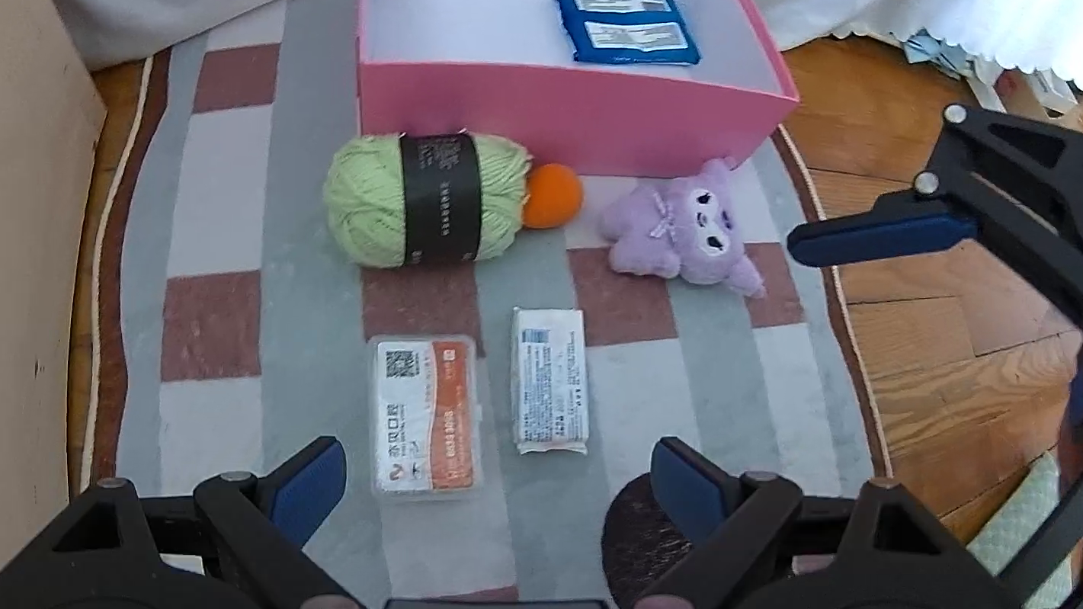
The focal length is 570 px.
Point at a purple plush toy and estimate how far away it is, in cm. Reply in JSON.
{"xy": [671, 229], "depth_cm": 35.8}
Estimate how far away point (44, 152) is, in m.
0.266
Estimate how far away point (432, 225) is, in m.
0.302
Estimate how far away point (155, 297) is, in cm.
31.8
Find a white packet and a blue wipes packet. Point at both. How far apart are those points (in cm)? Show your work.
White packet: pixel (549, 339), depth ≈ 32.9 cm
Blue wipes packet: pixel (612, 30), depth ≈ 43.4 cm
Gap across the image ≈ 26.5 cm
Depth gap = 43.4 − 32.9 = 10.5 cm
Total distance = √(gap across the image² + depth gap²) = √(26.5² + 10.5²) = 28.5 cm
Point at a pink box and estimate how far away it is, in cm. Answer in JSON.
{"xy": [464, 40], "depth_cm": 42.7}
